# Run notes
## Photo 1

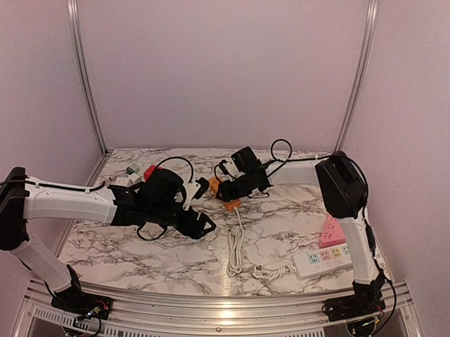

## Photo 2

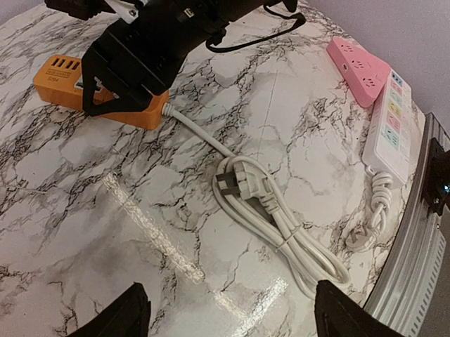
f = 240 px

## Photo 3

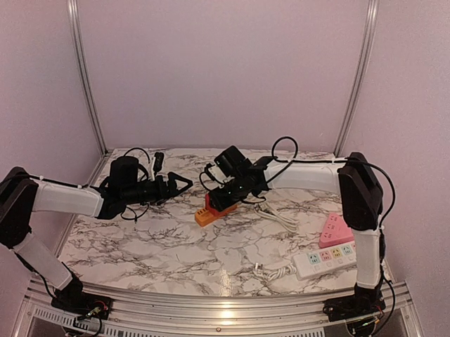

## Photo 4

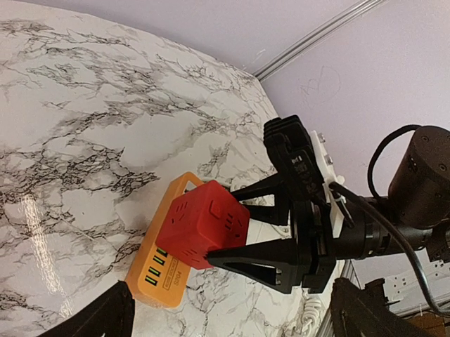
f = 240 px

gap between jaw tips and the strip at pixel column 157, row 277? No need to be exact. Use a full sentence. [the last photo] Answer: The Euclidean distance from the gripper fingertips to the strip at pixel column 157, row 277 is 12 cm.
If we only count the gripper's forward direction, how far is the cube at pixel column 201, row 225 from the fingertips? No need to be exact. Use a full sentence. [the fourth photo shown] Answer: The gripper's remaining advance to be level with the cube at pixel column 201, row 225 is 8 cm.
